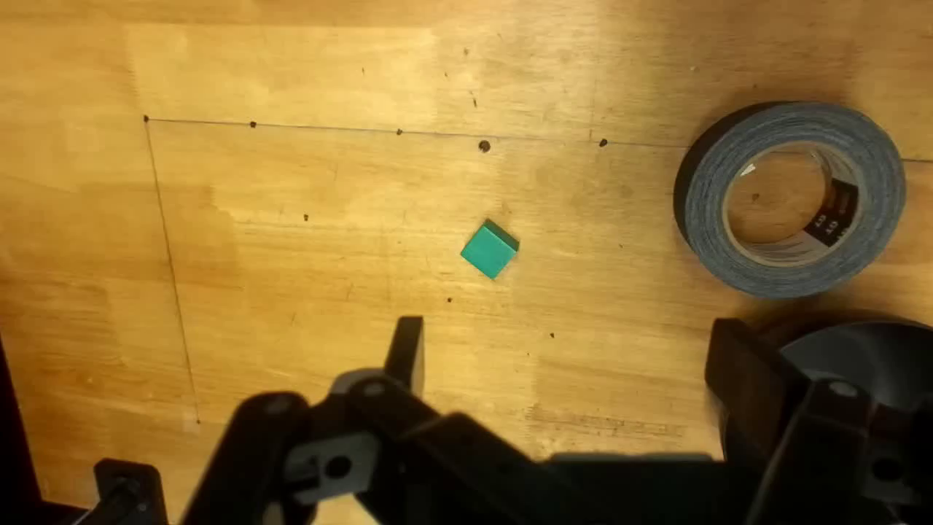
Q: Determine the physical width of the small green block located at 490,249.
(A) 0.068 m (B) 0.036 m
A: (B)
